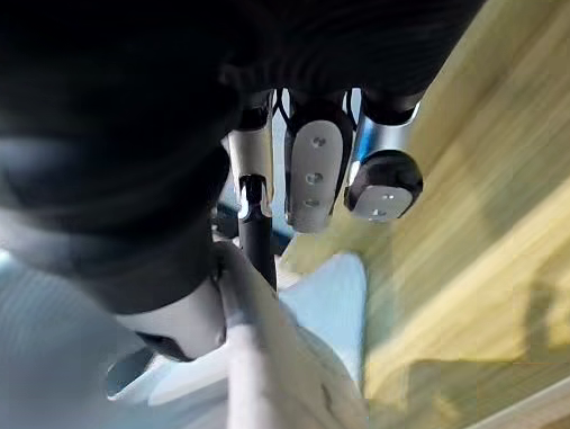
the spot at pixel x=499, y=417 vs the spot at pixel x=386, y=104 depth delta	0.025 metres
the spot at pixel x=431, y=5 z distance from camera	0.057 metres
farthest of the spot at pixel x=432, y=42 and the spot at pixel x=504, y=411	the spot at pixel x=504, y=411
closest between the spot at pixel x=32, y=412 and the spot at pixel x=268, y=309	the spot at pixel x=268, y=309
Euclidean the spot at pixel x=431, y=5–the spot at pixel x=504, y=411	0.137 metres
